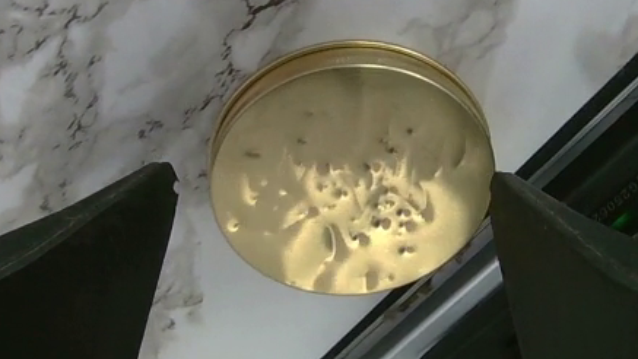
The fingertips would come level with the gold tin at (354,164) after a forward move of 1.0 cm.
